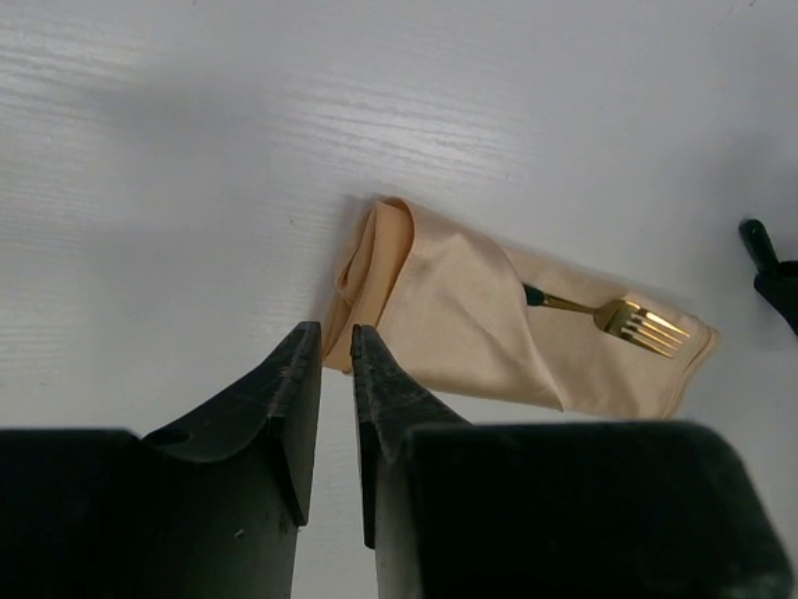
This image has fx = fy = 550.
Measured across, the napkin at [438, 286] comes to 3.3 inches.
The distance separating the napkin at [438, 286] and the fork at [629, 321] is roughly 5.5 inches.
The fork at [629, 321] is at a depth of 12.8 inches.
